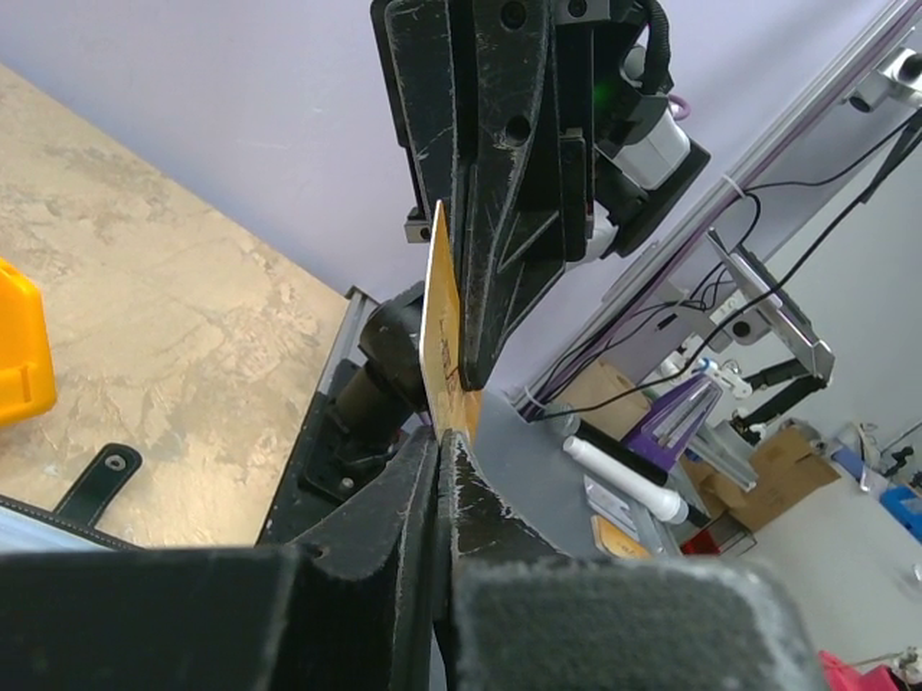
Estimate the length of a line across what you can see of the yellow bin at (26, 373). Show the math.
Actual size ≈ 7.2 cm
Edge pixels: (28, 279), (28, 416)
Apparent size = 416 - 279 = 137 px
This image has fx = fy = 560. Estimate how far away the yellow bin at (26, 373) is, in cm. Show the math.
Depth = focal length * actual size / apparent size = 560 * 7.2 / 137 = 29.4 cm
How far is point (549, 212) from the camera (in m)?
0.21
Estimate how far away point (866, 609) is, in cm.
217.5
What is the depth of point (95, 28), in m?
0.61
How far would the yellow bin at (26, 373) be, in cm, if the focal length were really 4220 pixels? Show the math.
Depth = focal length * actual size / apparent size = 4220 * 7.2 / 137 = 221.8 cm
